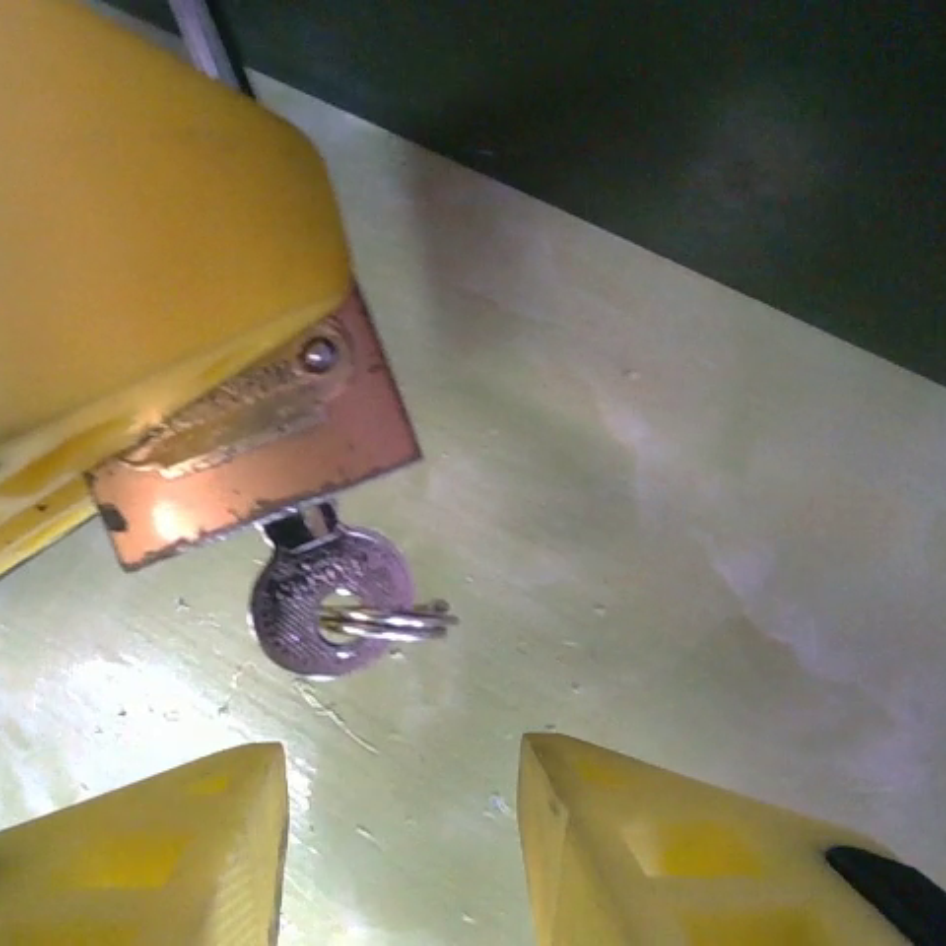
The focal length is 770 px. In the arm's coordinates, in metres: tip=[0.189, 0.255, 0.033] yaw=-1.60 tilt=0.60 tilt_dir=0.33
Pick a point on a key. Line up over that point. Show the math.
Key: pixel (324, 560)
Going straight down, the gripper lands at: (437, 735)
Gap right in the image ≈ -0.008 m
Gap up in the image ≈ 0.026 m
Image right, in the arm's axes = (cos(yaw), sin(yaw)) = (cos(-1.60), sin(-1.60)) = (-0.029, -1.000)
Image up, in the arm's axes = (-sin(yaw), cos(yaw)) = (1.000, -0.029)
Move = gap right × image right + gap up × image up = -0.008 × (-0.029, -1.000) + 0.026 × (1.000, -0.029) = (0.026, 0.007) m
New position = tip + move = (0.189, 0.255) + (0.026, 0.007) = (0.215, 0.262) m
Length of the move = √(0.026² + 0.007²) = 0.027 m
Lined up before the move (within 0.02 m)? 0.027 ≥ 0.02, so no
